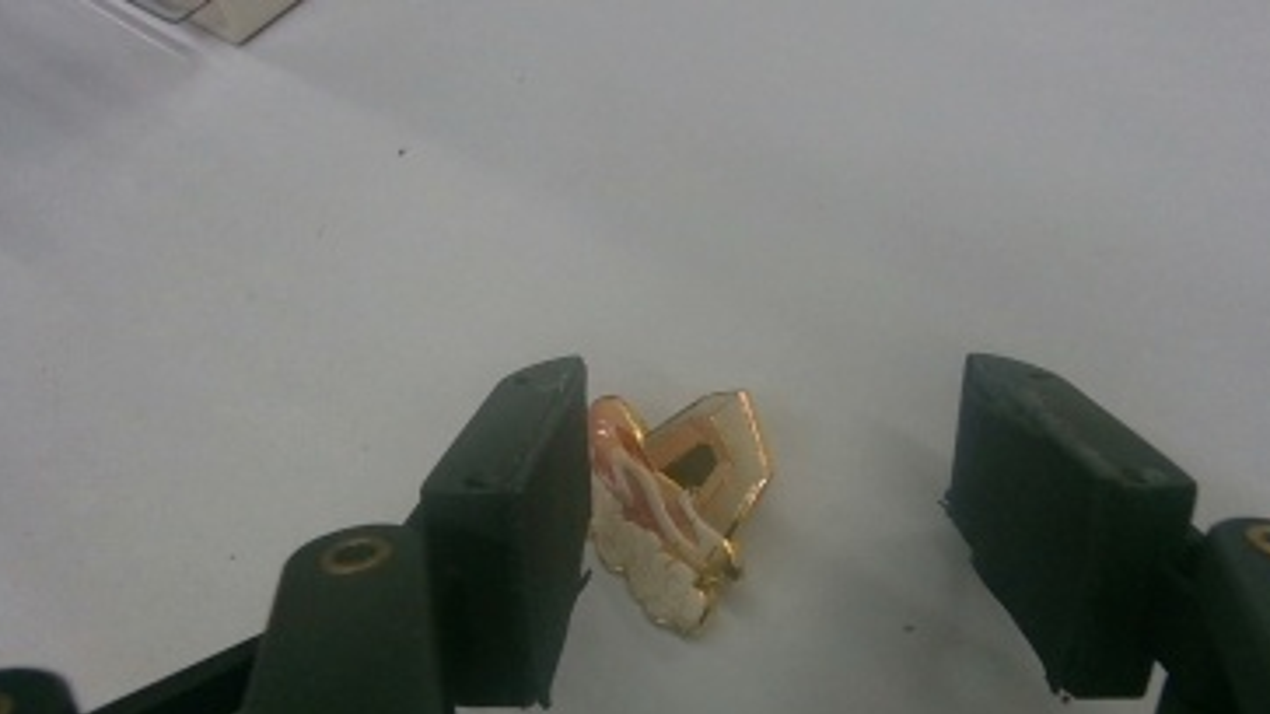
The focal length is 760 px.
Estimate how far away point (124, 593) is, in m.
0.116
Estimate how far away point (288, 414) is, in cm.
12.8
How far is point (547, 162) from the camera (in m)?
0.152
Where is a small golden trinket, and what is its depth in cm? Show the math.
Pixel: (680, 474)
Edges: (679, 415), (686, 636)
Apparent size = sqrt((686 - 679)^2 + (636 - 415)^2) = 221 px
Physical size: about 3.1 cm
Depth = focal length * physical size / apparent size = 760 * 3.1 / 221 = 10.7 cm
